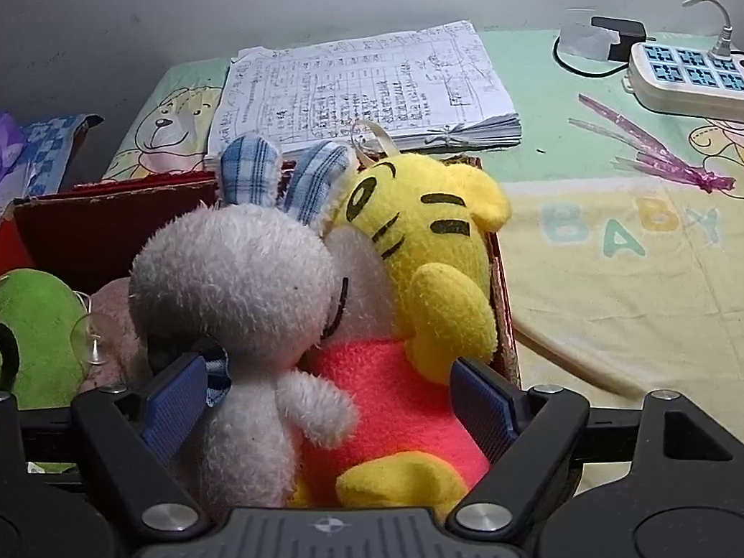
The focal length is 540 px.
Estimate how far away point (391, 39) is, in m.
0.59
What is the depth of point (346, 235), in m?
0.22
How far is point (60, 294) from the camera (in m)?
0.26
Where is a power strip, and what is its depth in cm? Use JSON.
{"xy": [670, 80], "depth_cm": 44.2}
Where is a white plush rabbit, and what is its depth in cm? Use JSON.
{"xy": [243, 273], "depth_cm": 17.5}
